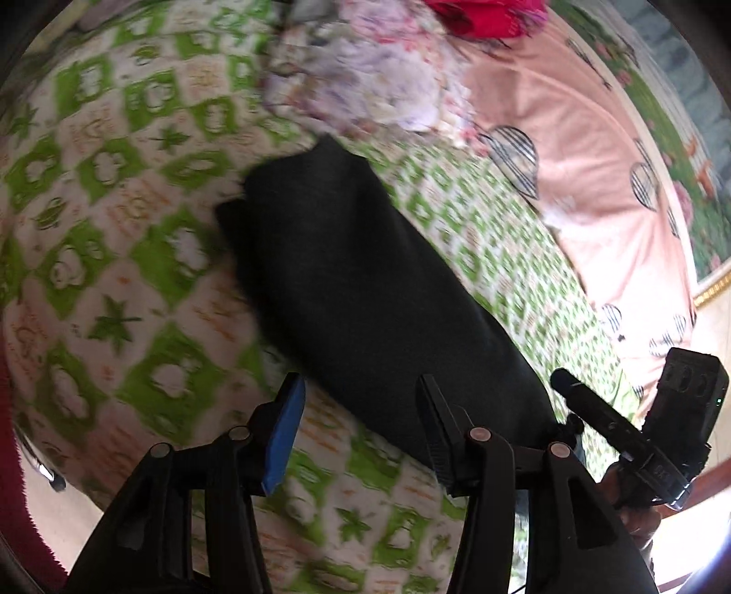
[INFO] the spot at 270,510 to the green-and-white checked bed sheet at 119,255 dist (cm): 14
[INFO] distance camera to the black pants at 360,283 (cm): 15
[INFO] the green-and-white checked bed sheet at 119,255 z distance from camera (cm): 10
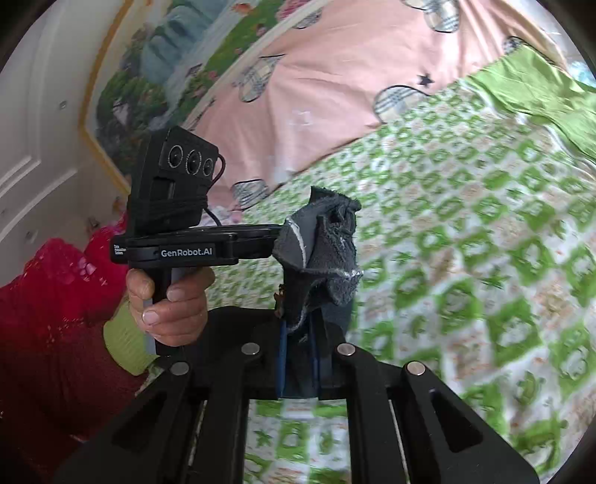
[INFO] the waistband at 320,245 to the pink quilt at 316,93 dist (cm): 57
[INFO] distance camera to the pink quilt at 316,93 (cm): 51
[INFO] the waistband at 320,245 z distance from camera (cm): 10
